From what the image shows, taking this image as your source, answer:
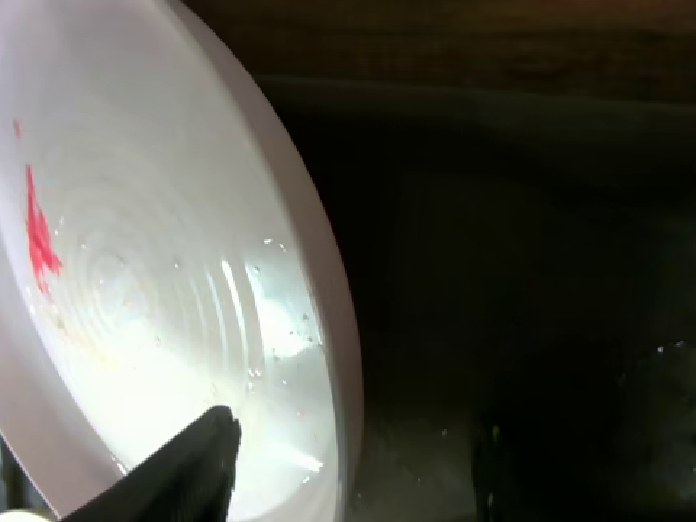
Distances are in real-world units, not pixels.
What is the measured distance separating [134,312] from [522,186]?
0.11 m

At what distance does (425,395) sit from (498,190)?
47 millimetres

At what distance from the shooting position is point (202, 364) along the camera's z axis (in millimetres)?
128

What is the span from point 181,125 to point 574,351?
94mm

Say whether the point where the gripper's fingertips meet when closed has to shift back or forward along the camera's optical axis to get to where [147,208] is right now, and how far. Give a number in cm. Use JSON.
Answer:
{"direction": "forward", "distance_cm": 2.6}

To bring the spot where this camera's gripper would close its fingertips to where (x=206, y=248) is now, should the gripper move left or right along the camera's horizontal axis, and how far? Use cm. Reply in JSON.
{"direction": "left", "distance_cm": 3.4}

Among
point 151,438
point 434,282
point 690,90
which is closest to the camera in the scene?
point 690,90

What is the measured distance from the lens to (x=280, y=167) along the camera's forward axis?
0.269ft

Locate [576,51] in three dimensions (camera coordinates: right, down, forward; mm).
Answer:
(39, -36, 79)

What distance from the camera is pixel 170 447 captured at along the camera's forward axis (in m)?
0.07

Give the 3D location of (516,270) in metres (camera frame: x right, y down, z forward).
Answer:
(0.032, 0.002, 0.090)

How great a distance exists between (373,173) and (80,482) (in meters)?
0.16

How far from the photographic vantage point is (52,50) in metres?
0.12

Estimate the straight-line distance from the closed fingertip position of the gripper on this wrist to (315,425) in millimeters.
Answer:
18

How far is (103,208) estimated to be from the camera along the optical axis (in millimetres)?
132

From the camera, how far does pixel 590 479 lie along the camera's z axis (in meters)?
0.09

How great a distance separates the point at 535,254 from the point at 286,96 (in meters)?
0.07

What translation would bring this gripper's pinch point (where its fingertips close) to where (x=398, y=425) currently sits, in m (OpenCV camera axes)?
(0.011, 0.004, 0.015)

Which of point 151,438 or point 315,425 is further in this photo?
point 151,438

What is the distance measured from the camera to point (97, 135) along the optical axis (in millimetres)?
122

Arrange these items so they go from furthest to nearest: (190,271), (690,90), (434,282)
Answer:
(190,271), (434,282), (690,90)

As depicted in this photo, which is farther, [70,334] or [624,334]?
[70,334]

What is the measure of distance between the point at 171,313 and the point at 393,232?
67 mm

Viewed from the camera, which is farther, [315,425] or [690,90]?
[315,425]

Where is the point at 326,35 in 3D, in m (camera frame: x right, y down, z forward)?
(-0.005, -0.050, 0.104)

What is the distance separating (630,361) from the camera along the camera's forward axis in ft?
0.27

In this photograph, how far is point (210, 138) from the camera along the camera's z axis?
0.332 feet
